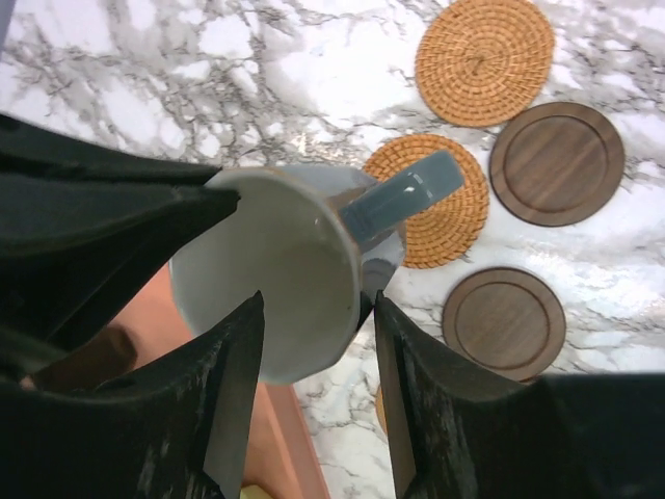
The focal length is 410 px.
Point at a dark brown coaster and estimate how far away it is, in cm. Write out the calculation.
Pixel: (557, 158)
Endpoints: (513, 120), (600, 207)
Span in pixels = sqrt((600 - 513)^2 + (207 - 120)^2) = 123 px
Real span: about 8.8 cm
Depth = focal length * real span / span in pixels = 410 * 8.8 / 123 = 29.3 cm
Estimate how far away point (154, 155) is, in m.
0.404
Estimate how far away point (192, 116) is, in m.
0.388
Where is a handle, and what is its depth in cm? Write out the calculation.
Pixel: (432, 177)
Endpoints: (347, 229), (457, 164)
Span in pixels = sqrt((457 - 347)^2 + (229 - 164)^2) = 128 px
Real span: about 4.3 cm
Depth = focal length * real span / span in pixels = 410 * 4.3 / 128 = 13.8 cm
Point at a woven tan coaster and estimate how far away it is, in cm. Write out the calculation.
Pixel: (483, 61)
Endpoints: (417, 63), (551, 63)
Span in pixels = 551 - 417 = 134 px
Real span: about 9.7 cm
Depth = focal length * real span / span in pixels = 410 * 9.7 / 134 = 29.7 cm
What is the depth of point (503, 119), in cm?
30.5
